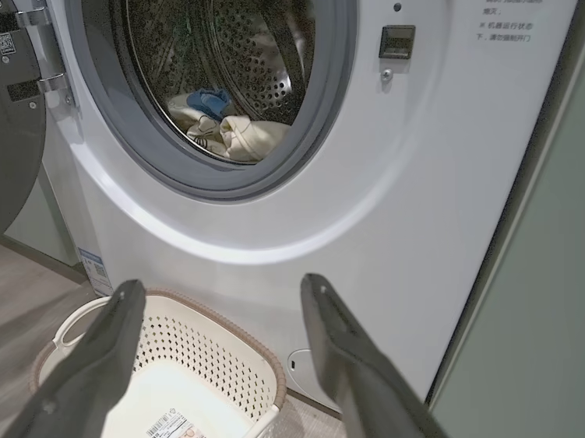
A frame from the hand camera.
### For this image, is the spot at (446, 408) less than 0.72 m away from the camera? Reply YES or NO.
YES

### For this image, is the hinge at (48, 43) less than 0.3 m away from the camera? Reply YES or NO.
NO

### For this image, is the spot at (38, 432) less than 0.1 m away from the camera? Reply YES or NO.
YES

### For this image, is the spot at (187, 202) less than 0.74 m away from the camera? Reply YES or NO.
YES

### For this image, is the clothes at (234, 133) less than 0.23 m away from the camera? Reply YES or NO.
NO

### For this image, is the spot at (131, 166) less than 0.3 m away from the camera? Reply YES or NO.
NO

